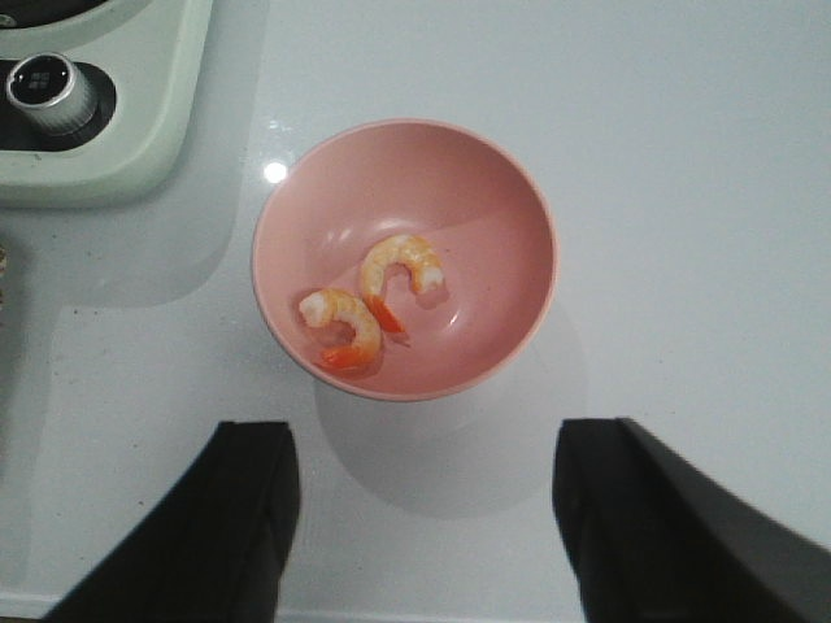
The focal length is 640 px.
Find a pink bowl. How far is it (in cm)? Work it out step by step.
Position in the image: (399, 175)
Edge pixels: (300, 364), (507, 157)
Size in pixels = sqrt((507 - 300)**2 + (364 - 157)**2) = 293 px
Real size ~ 13.5 cm
Distance from the camera = focal length * real size / size in pixels = 640 * 13.5 / 293 = 29.5 cm
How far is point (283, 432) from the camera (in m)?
0.10
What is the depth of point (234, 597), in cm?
7.6
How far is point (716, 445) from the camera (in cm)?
31.2
